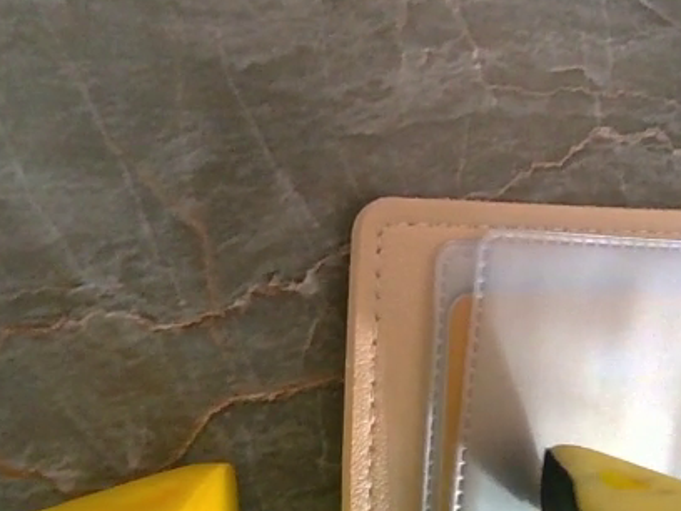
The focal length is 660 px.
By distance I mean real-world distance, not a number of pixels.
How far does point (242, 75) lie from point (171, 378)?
41 mm

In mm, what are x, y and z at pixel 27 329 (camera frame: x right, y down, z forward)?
(-39, 9, 85)

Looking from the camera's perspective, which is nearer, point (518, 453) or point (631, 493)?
point (631, 493)

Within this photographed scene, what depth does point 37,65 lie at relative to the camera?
0.08 meters

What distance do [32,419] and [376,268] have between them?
4.8cm

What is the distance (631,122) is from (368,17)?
43 mm

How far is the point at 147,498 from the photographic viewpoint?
79 mm

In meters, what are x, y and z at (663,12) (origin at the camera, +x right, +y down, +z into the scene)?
(0.049, -0.037, 0.094)

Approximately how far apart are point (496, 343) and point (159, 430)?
1.91 inches

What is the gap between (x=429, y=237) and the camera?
3.60 inches

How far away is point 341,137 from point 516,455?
0.178 feet

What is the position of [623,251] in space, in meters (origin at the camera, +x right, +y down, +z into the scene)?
(0.043, -0.001, 0.097)

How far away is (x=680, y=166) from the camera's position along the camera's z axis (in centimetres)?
9.9

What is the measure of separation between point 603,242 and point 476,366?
0.088 ft

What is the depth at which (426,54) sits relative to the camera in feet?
0.29

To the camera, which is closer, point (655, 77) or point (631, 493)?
point (631, 493)

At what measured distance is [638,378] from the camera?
0.10m

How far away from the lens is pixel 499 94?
0.300ft

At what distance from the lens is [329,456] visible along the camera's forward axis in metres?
0.10

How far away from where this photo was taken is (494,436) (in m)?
0.10
